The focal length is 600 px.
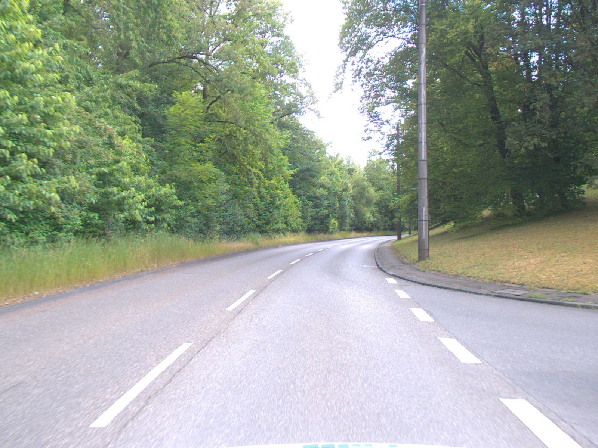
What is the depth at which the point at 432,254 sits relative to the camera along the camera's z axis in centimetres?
2185

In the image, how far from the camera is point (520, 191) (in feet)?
89.2

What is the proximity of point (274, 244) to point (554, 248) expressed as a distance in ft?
80.9

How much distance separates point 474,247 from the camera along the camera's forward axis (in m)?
21.2

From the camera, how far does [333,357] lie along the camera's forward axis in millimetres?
6990

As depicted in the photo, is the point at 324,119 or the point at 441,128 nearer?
the point at 441,128

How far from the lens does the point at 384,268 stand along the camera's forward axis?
20241 mm

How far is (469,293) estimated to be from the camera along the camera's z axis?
1367 centimetres

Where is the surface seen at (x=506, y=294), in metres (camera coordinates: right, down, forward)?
(4.49, 1.46, 12.93)

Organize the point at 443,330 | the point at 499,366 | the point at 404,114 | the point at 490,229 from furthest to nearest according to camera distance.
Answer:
the point at 490,229 > the point at 404,114 > the point at 443,330 > the point at 499,366

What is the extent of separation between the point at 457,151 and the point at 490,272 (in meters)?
11.6

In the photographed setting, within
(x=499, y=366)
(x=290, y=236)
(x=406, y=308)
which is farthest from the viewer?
(x=290, y=236)

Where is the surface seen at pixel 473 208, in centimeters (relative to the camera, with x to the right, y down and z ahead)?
(782, -68, 2679)

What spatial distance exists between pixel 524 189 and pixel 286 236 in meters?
23.2

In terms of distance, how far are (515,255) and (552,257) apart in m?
1.72

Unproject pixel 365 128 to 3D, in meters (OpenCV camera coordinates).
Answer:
(3.18, -4.38, 28.74)

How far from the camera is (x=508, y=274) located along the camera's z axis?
48.8 ft

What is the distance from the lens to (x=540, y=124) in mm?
22926

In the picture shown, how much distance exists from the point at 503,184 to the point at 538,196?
61.5 inches

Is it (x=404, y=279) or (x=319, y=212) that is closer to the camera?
(x=404, y=279)

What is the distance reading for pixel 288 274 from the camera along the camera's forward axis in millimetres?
18135

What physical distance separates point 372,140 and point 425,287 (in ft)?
47.8
